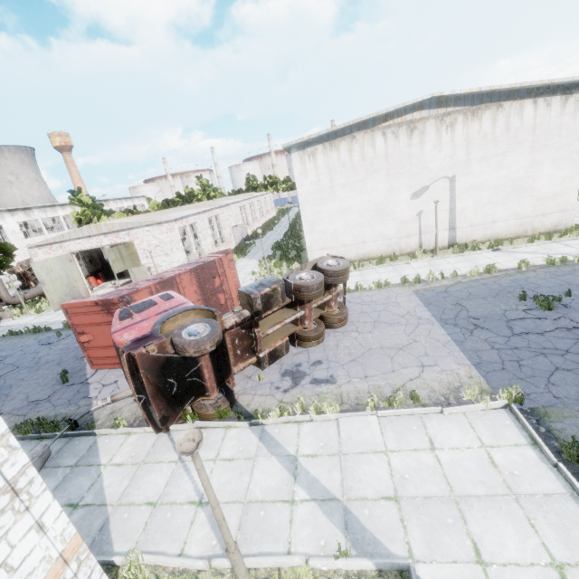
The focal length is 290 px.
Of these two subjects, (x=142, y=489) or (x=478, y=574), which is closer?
(x=478, y=574)

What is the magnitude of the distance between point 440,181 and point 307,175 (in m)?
8.12

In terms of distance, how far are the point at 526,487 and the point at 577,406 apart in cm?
277

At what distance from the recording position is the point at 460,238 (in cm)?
1873

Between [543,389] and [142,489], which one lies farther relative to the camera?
[543,389]

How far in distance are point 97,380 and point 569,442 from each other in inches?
564

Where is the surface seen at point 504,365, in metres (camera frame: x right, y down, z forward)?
(6.08, 2.16, 8.20)

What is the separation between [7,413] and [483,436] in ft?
49.7

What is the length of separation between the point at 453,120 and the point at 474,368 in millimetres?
14992

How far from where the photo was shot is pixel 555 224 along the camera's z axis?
17891 millimetres

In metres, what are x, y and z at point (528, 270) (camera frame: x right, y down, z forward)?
(11.33, -0.88, 13.71)

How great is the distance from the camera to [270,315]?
1060 cm

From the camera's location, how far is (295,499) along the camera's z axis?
579 centimetres

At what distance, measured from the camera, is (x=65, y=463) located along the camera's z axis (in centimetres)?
780

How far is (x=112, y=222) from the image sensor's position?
22250 millimetres

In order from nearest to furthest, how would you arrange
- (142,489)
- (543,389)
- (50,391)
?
1. (142,489)
2. (543,389)
3. (50,391)

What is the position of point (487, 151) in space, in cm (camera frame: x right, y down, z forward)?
(1151, -803, 1686)

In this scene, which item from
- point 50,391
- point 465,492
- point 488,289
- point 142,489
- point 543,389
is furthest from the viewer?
point 488,289

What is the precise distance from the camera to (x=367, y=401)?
7.48 metres

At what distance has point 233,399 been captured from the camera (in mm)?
8750

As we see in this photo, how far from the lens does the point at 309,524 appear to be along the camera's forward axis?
17.5 ft

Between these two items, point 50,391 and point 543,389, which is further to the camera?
point 50,391

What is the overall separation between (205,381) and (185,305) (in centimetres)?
234
